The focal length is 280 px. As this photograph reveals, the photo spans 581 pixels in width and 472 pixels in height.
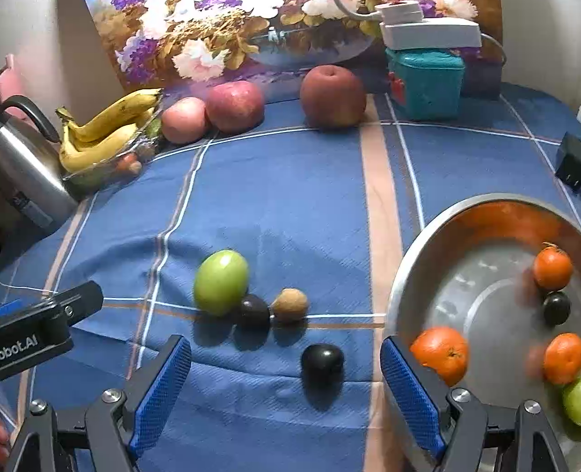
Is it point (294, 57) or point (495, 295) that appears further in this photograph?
point (294, 57)

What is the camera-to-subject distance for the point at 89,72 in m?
0.34

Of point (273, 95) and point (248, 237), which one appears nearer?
point (248, 237)

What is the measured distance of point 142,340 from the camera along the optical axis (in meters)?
0.21

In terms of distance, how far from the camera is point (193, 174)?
322mm

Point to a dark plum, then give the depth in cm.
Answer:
(322, 361), 15.9 cm

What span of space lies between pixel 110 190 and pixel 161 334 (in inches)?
11.07

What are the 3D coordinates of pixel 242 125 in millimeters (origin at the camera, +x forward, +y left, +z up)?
(342, 61, 146)

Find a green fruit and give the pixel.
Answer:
(221, 283)

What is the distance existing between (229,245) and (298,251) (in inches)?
2.54

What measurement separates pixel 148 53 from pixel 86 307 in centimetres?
40.3

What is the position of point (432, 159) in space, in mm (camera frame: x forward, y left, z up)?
(253, -145, 81)

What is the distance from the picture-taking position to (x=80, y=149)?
35.9 centimetres

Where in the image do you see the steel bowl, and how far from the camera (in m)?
(420, 246), 0.173 m

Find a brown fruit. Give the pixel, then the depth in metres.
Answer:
(289, 306), 0.185 metres

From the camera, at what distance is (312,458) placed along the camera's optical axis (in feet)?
0.46

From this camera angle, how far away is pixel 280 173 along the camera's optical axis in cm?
28.4

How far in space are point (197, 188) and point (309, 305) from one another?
0.632 ft

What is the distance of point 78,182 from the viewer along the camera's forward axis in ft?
1.19

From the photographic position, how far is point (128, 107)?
0.32 metres

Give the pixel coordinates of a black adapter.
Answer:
(573, 165)

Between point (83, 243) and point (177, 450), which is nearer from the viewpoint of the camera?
point (177, 450)
